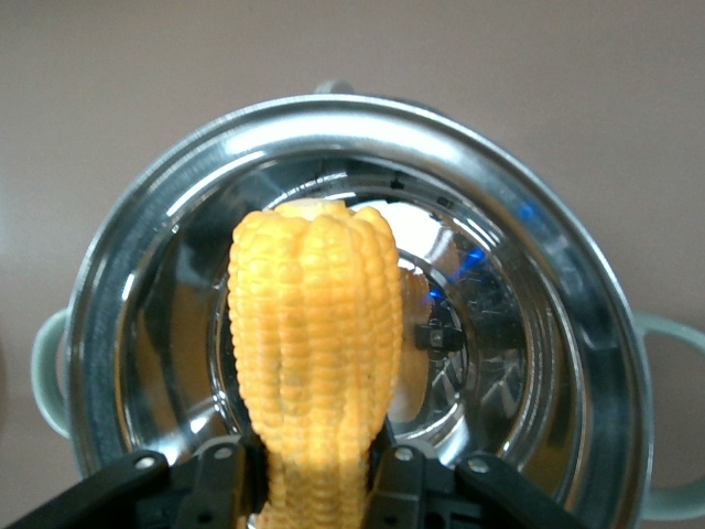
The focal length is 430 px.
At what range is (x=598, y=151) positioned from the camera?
25.8cm

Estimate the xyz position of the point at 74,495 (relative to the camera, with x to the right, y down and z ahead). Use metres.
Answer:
(-0.066, 0.054, 0.099)

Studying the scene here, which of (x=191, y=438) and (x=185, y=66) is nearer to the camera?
(x=191, y=438)

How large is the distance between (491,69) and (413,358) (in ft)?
0.628

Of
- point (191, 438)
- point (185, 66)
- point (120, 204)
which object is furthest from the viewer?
point (185, 66)

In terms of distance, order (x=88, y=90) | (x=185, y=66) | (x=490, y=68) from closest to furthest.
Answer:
1. (x=490, y=68)
2. (x=185, y=66)
3. (x=88, y=90)

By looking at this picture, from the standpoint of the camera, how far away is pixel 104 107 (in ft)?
1.156

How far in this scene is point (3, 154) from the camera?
38.1 cm

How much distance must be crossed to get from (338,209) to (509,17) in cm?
23.5

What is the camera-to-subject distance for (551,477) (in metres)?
0.181

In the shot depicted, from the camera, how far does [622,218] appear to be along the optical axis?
0.837 ft

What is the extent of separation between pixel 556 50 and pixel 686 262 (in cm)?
15.0

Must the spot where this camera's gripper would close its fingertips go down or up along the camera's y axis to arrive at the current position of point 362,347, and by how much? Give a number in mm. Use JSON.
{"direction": "up", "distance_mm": 39}

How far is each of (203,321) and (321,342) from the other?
147 millimetres

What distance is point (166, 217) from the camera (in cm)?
19.0

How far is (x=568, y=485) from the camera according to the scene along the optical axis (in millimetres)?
167

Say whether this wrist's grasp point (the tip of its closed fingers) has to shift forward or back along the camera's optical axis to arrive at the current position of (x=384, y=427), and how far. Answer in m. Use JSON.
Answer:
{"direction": "back", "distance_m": 0.029}

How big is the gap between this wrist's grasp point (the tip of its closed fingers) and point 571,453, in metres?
0.099

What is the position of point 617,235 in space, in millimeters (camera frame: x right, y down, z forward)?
(158, -19, 256)

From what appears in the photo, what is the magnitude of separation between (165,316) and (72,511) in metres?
0.128

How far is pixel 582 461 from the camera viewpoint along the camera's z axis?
0.533ft

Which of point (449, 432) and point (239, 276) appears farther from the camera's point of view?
point (449, 432)

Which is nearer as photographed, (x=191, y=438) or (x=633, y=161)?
(x=191, y=438)

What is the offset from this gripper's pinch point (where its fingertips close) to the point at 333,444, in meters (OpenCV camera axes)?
(0.005, -0.012, -0.051)

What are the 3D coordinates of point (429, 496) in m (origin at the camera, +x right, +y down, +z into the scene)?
(0.018, 0.057, 0.105)

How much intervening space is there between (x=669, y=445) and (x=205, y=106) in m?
0.387

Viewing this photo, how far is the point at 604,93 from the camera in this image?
0.257m
